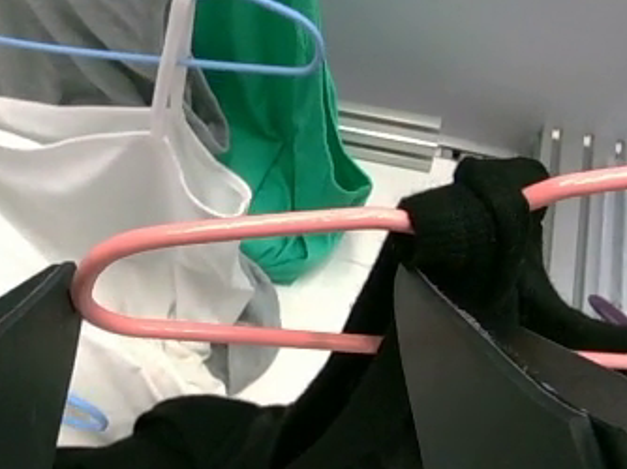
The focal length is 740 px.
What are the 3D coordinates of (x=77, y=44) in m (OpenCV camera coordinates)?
(-0.170, -0.137, 0.511)

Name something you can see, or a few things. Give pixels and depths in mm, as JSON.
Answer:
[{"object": "bunched strap", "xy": [483, 211], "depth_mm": 144}]

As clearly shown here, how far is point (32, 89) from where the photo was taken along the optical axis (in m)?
0.567

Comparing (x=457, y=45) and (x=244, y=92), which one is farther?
(x=457, y=45)

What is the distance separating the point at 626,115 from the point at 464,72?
15.7 centimetres

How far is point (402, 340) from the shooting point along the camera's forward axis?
6.02 inches

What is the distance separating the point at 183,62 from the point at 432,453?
10.83 inches

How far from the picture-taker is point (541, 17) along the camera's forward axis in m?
0.629

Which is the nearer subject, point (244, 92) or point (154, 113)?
point (154, 113)

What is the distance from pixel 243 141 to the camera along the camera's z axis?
2.114 feet

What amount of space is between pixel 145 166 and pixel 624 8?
1.360 ft

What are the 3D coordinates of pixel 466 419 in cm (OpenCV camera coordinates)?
(2.2, 2.7, 11.1)

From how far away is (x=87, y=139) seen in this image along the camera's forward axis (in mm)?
432

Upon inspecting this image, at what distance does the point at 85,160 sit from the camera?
1.454ft

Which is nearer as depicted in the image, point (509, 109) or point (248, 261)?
point (248, 261)

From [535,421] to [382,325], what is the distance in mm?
85

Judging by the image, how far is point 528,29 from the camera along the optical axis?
641 millimetres

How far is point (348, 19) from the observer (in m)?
0.662
